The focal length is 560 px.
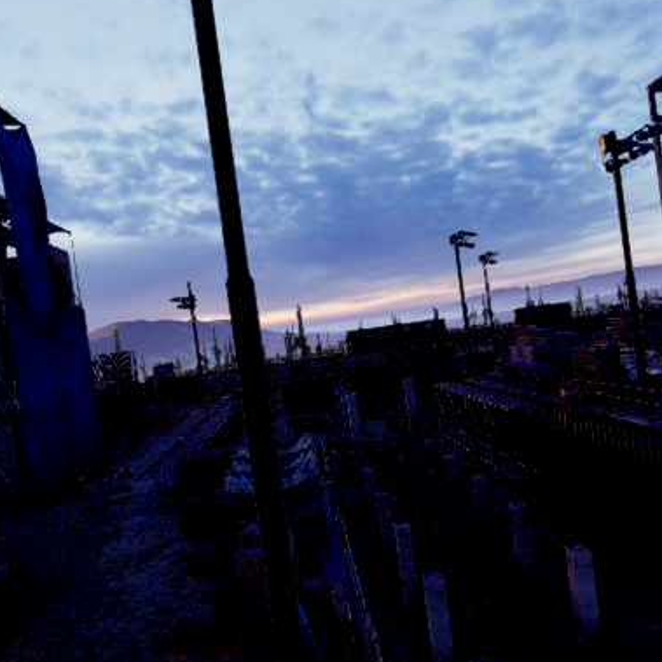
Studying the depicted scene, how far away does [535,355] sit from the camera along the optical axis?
3723 centimetres

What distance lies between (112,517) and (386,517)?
547 inches

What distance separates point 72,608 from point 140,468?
1476 centimetres

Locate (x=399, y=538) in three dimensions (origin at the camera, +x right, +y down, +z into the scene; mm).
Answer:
(2832, 8533, 22537)

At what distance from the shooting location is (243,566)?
10.3m

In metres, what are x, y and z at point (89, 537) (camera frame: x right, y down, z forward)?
(-7.03, 6.10, 16.65)

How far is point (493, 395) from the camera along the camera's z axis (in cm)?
3439

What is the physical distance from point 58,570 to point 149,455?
15.6m

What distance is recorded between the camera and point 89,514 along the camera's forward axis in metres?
19.2

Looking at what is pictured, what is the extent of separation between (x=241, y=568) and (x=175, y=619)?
1.72m

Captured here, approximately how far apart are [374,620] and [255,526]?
9.79 ft

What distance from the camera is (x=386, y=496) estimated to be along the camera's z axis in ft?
90.4

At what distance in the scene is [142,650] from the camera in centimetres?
981

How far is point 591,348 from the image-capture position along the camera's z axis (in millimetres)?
25959

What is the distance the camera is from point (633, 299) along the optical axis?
21.5 metres

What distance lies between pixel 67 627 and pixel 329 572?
17.1ft

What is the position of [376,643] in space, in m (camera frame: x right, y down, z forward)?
(0.55, 3.67, 6.45)

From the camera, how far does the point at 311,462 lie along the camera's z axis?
47.0ft
